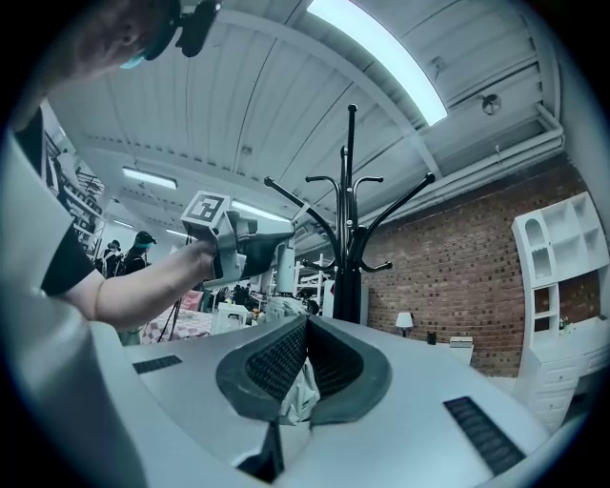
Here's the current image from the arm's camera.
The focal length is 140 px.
What's the distance from my viewpoint to point (311, 256)?
A: 1.19 m B: 4.23 m C: 2.24 m
B
How far away does point (211, 130) sit from the point where this was shot?
A: 2.50 m B: 1.30 m C: 4.80 m D: 0.68 m
B
Which is nearest the camera out of point (420, 180) and point (274, 113)?
A: point (420, 180) B: point (274, 113)
B
What is the distance between point (274, 113) and point (435, 305), measured point to point?
A: 4.38 m B: 2.86 m
B
dist point (294, 128) to point (424, 293)?
A: 1.18 m B: 2.55 m
B
In this picture, how far from the camera is point (435, 305)?
A: 0.66 m B: 0.33 m C: 1.36 m D: 2.77 m
C
Say whether point (294, 128) is located less than 0.8 m from the camera that shot this.
A: Yes B: No
B
